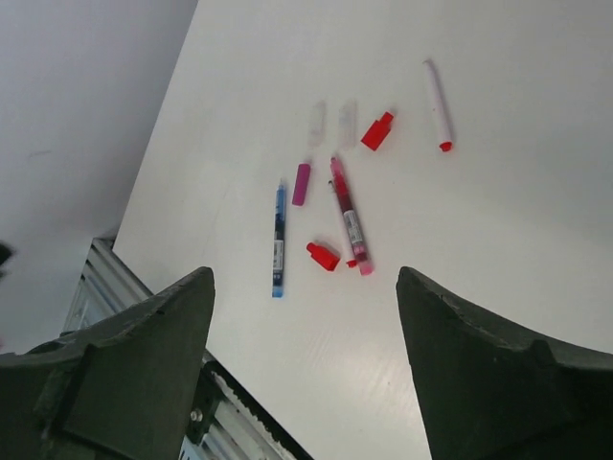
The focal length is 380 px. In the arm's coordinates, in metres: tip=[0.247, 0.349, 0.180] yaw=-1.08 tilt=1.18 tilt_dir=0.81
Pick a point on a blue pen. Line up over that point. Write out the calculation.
Blue pen: at (279, 239)
Where the gripper would land: (443, 282)
Gap right in the image ~ -0.160 m
Gap up in the image ~ 0.048 m
Image right, in the arm's axes = (cos(yaw), sin(yaw)) = (cos(-1.08), sin(-1.08)) = (0.471, -0.882)
Image up, in the arm's axes = (-sin(yaw), cos(yaw)) = (0.882, 0.471)
Move = gap right * image right + gap up * image up = -0.160 * (0.471, -0.882) + 0.048 * (0.882, 0.471) = (-0.033, 0.164) m
New position = tip + move = (0.247, 0.349) + (-0.033, 0.164) = (0.214, 0.513) m
Distance to move = sqrt((-0.033)**2 + 0.164**2) = 0.167 m
Lined up already (within 0.02 m)? 0.167 >= 0.02, so no
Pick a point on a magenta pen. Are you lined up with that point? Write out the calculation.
Magenta pen: at (347, 216)
Where the gripper would land: (443, 282)
Gap right in the image ~ -0.079 m
Gap up in the image ~ 0.062 m
Image right, in the arm's axes = (cos(yaw), sin(yaw)) = (cos(-1.08), sin(-1.08)) = (0.471, -0.882)
Image up, in the arm's axes = (-sin(yaw), cos(yaw)) = (0.882, 0.471)
Move = gap right * image right + gap up * image up = -0.079 * (0.471, -0.882) + 0.062 * (0.882, 0.471) = (0.017, 0.099) m
New position = tip + move = (0.247, 0.349) + (0.017, 0.099) = (0.264, 0.448) m
Distance to move = sqrt(0.017**2 + 0.099**2) = 0.100 m
Lined up (within 0.02 m)? 0.100 >= 0.02, so no
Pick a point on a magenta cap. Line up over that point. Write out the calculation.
Magenta cap: at (302, 184)
Where the gripper would land: (443, 282)
Gap right in the image ~ -0.132 m
Gap up in the image ~ 0.101 m
Image right, in the arm's axes = (cos(yaw), sin(yaw)) = (cos(-1.08), sin(-1.08)) = (0.471, -0.882)
Image up, in the arm's axes = (-sin(yaw), cos(yaw)) = (0.882, 0.471)
Move = gap right * image right + gap up * image up = -0.132 * (0.471, -0.882) + 0.101 * (0.882, 0.471) = (0.027, 0.164) m
New position = tip + move = (0.247, 0.349) + (0.027, 0.164) = (0.274, 0.513) m
Distance to move = sqrt(0.027**2 + 0.164**2) = 0.166 m
Lined up already (within 0.02 m)? 0.166 >= 0.02, so no
